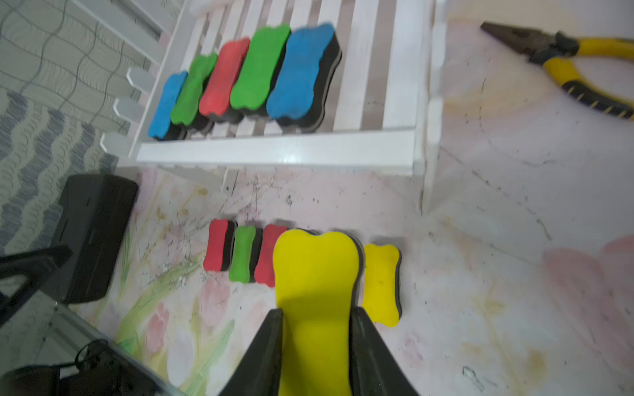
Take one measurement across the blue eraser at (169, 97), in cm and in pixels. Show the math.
Real size ≈ 7.0 cm
Opposite edges: (155, 138), (178, 73)
Size in the image = √((178 − 155)² + (138 − 73)²) = 69 px
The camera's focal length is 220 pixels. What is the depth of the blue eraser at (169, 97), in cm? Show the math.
Distance from the camera = focal length × real size ÷ size in the image = 220 × 7.0 ÷ 69 = 22.3 cm
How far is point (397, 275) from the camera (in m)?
0.222
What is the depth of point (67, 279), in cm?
40.3
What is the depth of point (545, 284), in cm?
18.5
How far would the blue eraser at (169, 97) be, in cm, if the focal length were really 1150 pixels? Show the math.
Distance from the camera = focal length × real size ÷ size in the image = 1150 × 7.0 ÷ 69 = 116.7 cm
